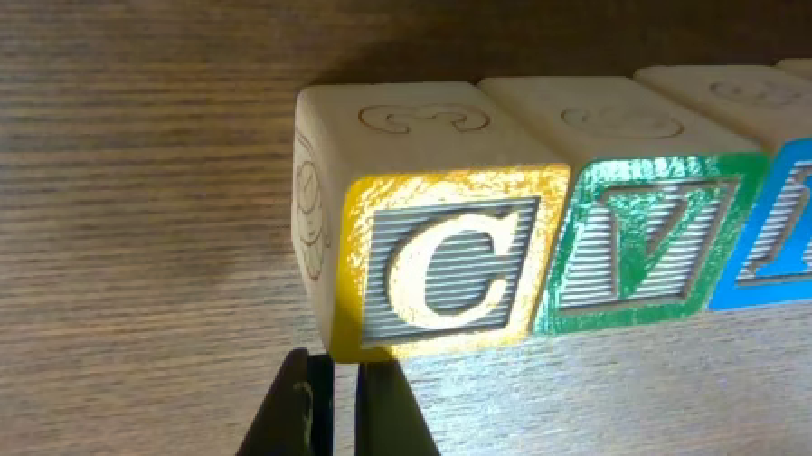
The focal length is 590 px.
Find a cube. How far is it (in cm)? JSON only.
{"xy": [427, 181], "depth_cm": 6.9}
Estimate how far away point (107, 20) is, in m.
0.082
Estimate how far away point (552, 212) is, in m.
0.075
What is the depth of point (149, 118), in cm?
8.9
